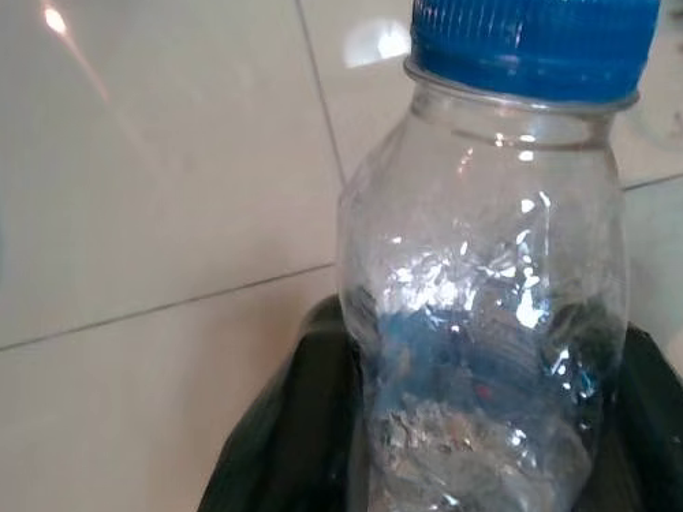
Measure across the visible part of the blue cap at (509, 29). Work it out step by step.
True span ≈ 2.9 cm
Opposite edges: (412, 14), (648, 51)
Span in pixels = √((648 - 412)² + (51 - 14)²) = 239 px
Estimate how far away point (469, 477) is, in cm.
7.7
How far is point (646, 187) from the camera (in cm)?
68.4
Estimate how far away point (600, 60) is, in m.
0.06
